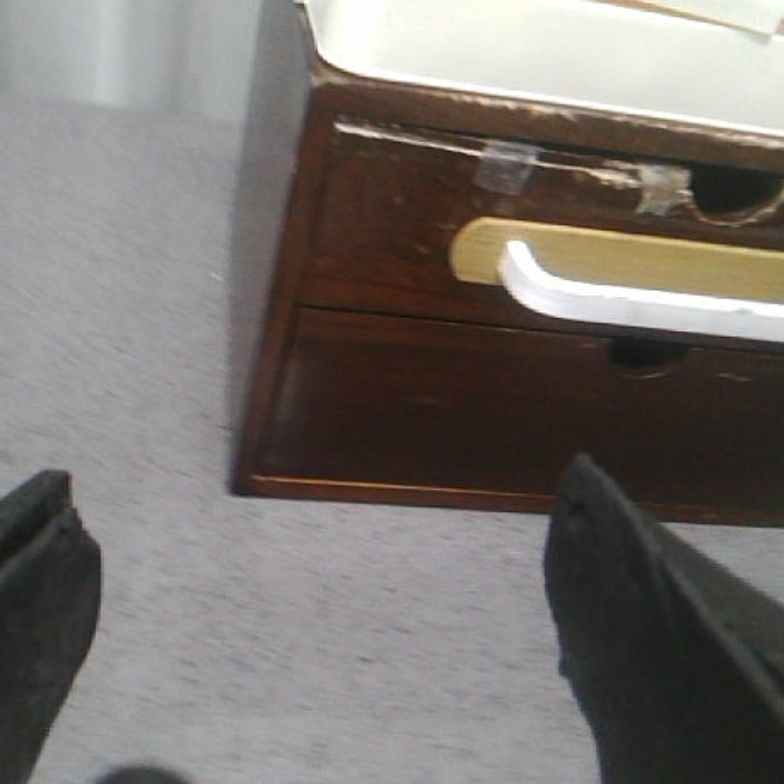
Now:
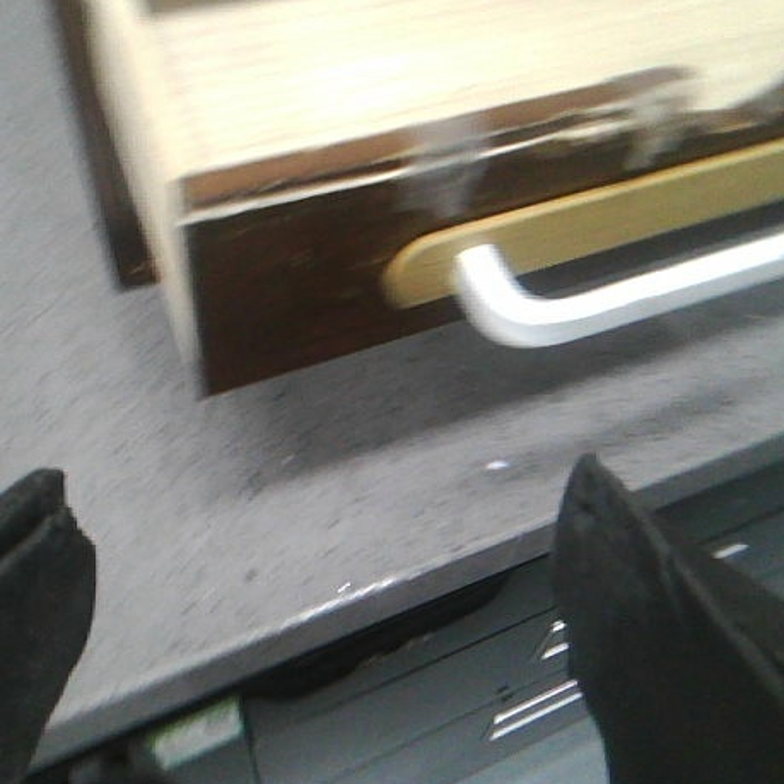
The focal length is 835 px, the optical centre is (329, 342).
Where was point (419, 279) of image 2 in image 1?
moved
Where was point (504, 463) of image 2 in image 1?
out of view
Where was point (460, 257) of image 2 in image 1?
moved
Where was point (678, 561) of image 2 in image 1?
on the gripper
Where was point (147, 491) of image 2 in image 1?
[211, 724]
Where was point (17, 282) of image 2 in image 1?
[144, 456]
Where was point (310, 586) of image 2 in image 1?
out of view
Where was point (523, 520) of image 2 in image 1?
out of view
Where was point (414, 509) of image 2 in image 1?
out of view
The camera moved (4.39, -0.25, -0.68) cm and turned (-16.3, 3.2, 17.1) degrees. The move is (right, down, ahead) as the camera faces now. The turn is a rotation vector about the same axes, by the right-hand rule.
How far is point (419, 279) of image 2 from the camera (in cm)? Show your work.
Same point in image 1: it moved, so can't triangulate
Estimated depth ≈ 22.9 cm
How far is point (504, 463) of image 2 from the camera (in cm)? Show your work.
Same point in image 1: out of view, so can't triangulate
Estimated depth ≈ 36.0 cm
